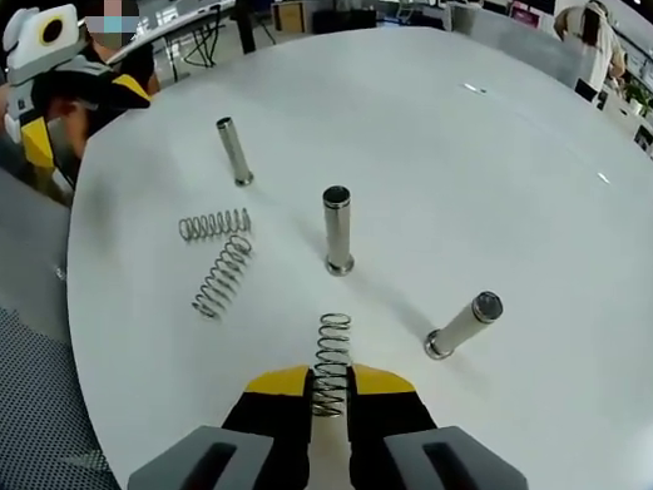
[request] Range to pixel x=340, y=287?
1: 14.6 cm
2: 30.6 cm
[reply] 1
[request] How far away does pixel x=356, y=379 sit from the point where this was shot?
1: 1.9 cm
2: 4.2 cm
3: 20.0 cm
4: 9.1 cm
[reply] 4
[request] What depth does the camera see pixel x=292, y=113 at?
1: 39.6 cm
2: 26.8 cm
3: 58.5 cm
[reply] 2
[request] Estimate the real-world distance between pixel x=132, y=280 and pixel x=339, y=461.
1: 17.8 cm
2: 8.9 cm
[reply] 1
